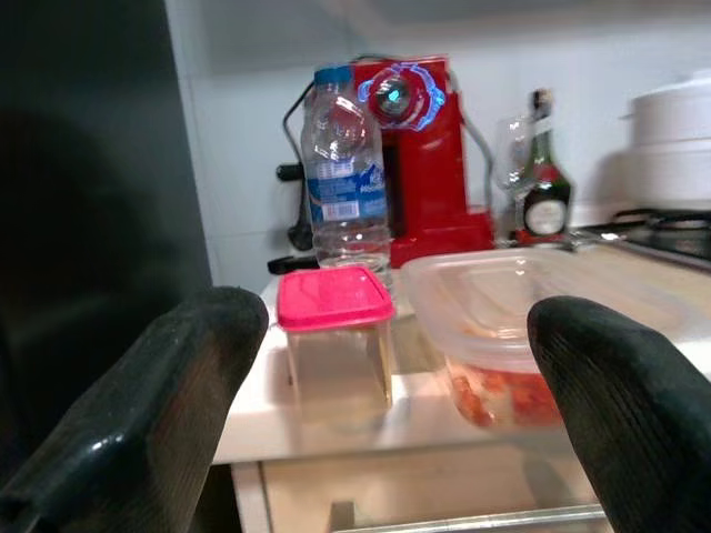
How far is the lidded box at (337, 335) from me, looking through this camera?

The lidded box at (337, 335) sits about 23.2 centimeters away.

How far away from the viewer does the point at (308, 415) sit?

The depth is 26.3 centimeters.

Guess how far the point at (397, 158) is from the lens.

62.4 centimeters, roughly.

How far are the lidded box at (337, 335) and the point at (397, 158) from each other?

I'd say 43.8 centimeters.

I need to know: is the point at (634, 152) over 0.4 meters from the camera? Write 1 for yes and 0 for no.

1

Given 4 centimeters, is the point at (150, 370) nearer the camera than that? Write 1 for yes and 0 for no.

0

